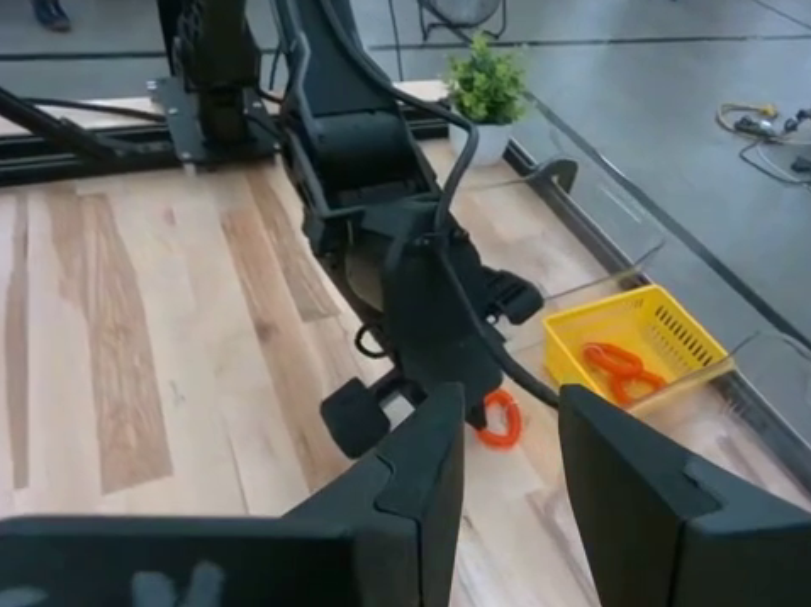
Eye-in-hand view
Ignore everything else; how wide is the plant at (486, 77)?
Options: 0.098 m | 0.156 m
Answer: 0.098 m
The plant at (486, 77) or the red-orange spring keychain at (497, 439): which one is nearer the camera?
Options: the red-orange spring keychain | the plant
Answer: the red-orange spring keychain
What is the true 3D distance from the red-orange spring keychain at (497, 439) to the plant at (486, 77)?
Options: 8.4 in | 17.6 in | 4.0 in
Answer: 17.6 in
